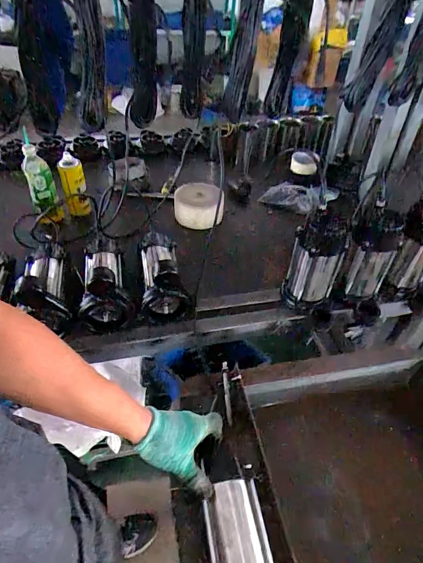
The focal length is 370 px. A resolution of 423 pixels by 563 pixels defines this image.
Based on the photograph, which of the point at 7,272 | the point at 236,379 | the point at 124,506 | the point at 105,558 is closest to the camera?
the point at 105,558

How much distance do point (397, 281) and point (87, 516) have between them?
0.79 metres

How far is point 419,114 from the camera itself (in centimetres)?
111.9

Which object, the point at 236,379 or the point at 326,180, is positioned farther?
the point at 326,180

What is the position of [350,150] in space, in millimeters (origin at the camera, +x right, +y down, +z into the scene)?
(473, -446, 1245)

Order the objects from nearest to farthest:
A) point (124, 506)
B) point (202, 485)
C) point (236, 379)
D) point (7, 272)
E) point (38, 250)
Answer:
point (202, 485) < point (236, 379) < point (7, 272) < point (38, 250) < point (124, 506)

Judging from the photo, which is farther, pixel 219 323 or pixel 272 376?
pixel 219 323

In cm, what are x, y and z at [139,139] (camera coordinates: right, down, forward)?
(-26.8, -53.0, 136.6)

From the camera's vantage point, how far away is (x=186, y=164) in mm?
1457

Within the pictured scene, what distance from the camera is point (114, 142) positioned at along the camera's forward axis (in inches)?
52.40

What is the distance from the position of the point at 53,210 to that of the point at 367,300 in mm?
856

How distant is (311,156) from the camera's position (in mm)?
1217

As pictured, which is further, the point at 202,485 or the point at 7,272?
the point at 7,272

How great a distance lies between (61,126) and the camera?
1.31 metres

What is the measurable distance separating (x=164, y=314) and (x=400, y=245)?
0.53m

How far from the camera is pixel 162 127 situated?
153.3cm

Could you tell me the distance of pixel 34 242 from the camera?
96.3 cm

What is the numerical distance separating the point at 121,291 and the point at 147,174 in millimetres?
608

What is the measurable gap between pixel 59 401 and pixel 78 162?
793 mm

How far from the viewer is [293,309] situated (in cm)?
85.5

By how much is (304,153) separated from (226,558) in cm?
110.1

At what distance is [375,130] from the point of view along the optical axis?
1197 mm

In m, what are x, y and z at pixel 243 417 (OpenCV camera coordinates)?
(0.060, 0.253, 0.681)
